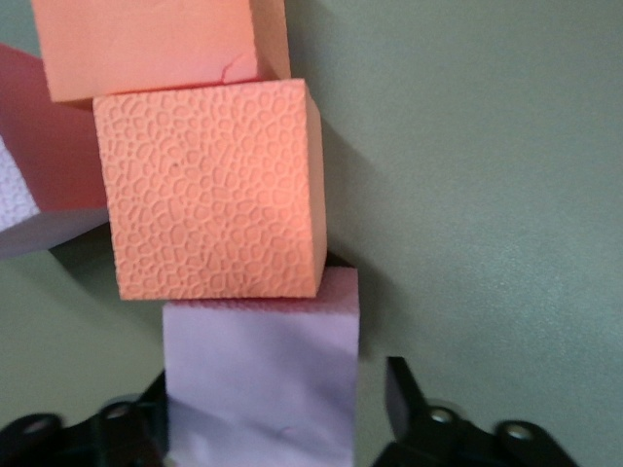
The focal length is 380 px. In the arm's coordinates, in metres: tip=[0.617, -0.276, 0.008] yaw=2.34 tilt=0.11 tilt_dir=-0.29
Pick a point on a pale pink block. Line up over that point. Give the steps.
Pale pink block: pixel (263, 370)
Going straight down, the gripper lands at: (290, 379)
Offset right in the picture ≈ 0.000 m
Offset up in the picture ≈ 0.029 m
Picture right, in the arm's axes = (cos(yaw), sin(yaw)) = (cos(2.34), sin(2.34)) = (-0.696, 0.718)
Picture up, in the arm's axes = (-sin(yaw), cos(yaw)) = (-0.718, -0.696)
Move = offset right · picture right + offset up · picture up = 0.000 · (-0.696, 0.718) + 0.029 · (-0.718, -0.696) = (-0.021, -0.020) m
New position = tip + move = (0.617, -0.276) + (-0.021, -0.020) = (0.596, -0.296) m
Length of the move = √((-0.021)² + (-0.020)²) = 0.029 m
Lined up before the move (within 0.02 m)? 0.029 ≥ 0.02, so no
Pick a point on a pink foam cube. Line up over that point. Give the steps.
Pink foam cube: pixel (53, 195)
Going straight down, the gripper lands at: (290, 379)
Offset right in the picture ≈ -0.067 m
Offset up in the picture ≈ 0.083 m
Picture right, in the arm's axes = (cos(yaw), sin(yaw)) = (cos(2.34), sin(2.34)) = (-0.696, 0.718)
Picture up, in the arm's axes = (-sin(yaw), cos(yaw)) = (-0.718, -0.696)
Move = offset right · picture right + offset up · picture up = -0.067 · (-0.696, 0.718) + 0.083 · (-0.718, -0.696) = (-0.013, -0.106) m
New position = tip + move = (0.617, -0.276) + (-0.013, -0.106) = (0.604, -0.382) m
Length of the move = √((-0.013)² + (-0.106)²) = 0.107 m
Lined up before the move (within 0.02 m)? 0.107 ≥ 0.02, so no
